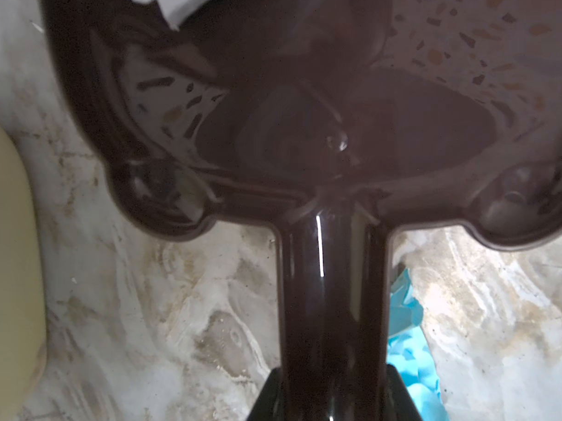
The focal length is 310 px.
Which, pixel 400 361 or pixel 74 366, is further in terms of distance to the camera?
pixel 74 366

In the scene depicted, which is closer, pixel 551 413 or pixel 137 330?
pixel 551 413

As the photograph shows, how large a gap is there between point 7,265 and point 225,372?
0.11 m

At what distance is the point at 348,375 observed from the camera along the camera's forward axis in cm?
7.5

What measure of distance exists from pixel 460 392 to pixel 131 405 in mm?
180

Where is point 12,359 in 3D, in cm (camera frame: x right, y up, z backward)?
(-13.1, -6.9, -17.7)

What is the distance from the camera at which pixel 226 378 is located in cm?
16.8

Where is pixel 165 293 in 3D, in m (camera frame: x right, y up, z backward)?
(-0.056, -0.039, -0.167)

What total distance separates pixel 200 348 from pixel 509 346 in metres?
0.14

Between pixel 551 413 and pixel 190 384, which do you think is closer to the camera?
pixel 551 413

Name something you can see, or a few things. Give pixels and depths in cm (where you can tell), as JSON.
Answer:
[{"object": "blue scrap", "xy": [414, 350], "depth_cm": 12.3}, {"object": "pan", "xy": [371, 111]}]

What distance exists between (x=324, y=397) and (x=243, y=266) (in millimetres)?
78

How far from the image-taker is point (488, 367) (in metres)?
0.12

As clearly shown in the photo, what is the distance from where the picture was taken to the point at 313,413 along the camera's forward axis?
7.3 centimetres

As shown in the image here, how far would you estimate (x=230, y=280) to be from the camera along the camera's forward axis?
15.2 cm

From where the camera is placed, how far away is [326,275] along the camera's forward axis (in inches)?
3.07

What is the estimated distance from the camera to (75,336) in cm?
19.4

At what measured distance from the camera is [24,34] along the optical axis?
15.5 centimetres
